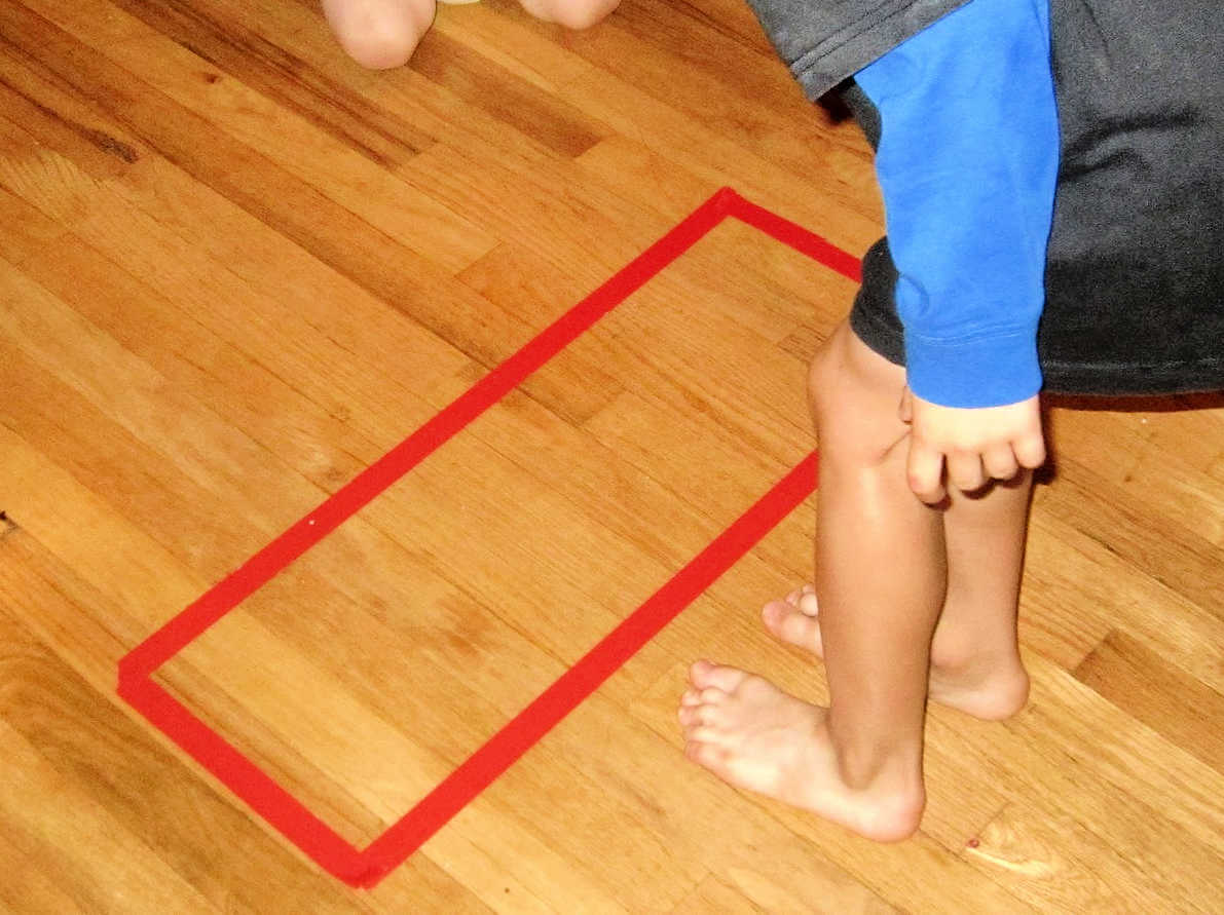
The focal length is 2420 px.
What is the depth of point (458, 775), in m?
1.427
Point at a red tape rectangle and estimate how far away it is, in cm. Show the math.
Position in the image: (388, 474)
Endpoints: (235, 793), (822, 242)
Apparent size = sqrt((822 - 235)^2 + (793 - 242)^2) = 805 px
True size: about 50.0 cm
Distance = focal length * true size / apparent size = 2420 * 50.0 / 805 = 150.3 cm
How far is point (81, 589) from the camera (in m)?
1.524
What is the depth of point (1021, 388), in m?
1.102
